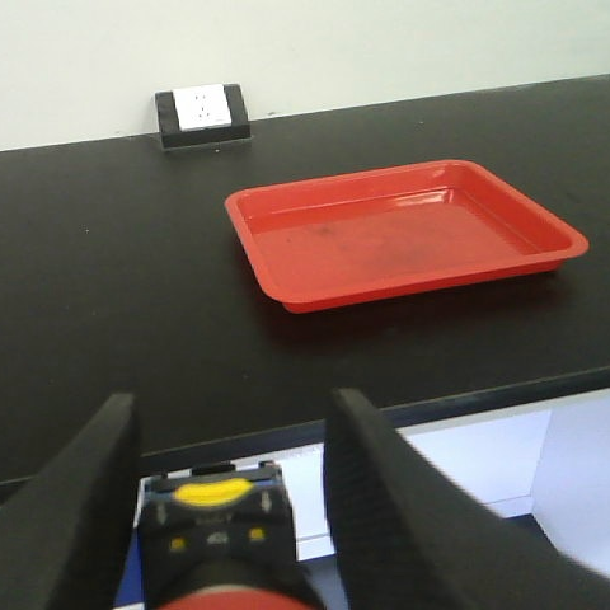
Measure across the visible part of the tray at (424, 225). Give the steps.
Physical span ~ 32.6 cm
Edge pixels: (248, 255), (541, 206)
Span in pixels = sqrt((541 - 248)**2 + (255 - 206)**2) = 297 px
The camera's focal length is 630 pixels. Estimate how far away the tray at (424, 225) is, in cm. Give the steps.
Distance from the camera = focal length * physical span / span in pixels = 630 * 32.6 / 297 = 69.2 cm
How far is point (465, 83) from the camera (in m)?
1.161
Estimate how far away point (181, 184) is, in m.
0.893
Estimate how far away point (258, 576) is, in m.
0.139
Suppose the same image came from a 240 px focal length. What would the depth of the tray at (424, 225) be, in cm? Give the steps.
Distance from the camera = focal length * physical span / span in pixels = 240 * 32.6 / 297 = 26.3 cm
